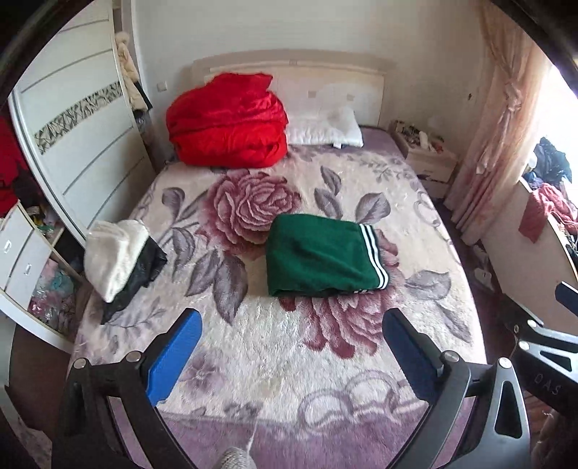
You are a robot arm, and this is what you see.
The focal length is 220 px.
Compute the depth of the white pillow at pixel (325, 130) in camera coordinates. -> About 45.6 inches.
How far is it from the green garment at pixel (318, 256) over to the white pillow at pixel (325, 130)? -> About 35.4 inches.
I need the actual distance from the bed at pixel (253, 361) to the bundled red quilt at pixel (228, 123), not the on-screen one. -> About 37.1 inches.
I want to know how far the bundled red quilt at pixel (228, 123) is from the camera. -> About 34.1 inches.
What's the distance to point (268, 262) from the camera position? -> About 24.8 inches.
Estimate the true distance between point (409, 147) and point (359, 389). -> About 56.3 inches.
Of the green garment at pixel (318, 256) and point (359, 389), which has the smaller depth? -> Point (359, 389).
